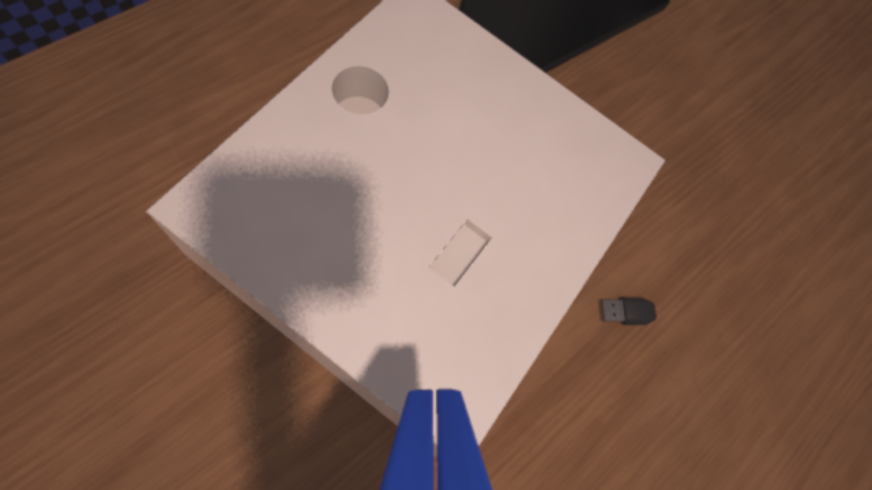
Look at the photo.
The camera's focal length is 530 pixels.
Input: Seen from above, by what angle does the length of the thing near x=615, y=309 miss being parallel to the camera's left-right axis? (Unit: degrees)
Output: 1
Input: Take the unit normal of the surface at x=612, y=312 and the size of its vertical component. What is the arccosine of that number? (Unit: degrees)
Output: 2
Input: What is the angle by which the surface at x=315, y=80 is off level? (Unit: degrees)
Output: 0
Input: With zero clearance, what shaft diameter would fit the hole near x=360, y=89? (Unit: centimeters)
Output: 3
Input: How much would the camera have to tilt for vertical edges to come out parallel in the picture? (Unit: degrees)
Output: 69
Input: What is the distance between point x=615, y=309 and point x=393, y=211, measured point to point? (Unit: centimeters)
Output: 14
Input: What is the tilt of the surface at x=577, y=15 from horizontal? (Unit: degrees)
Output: 0
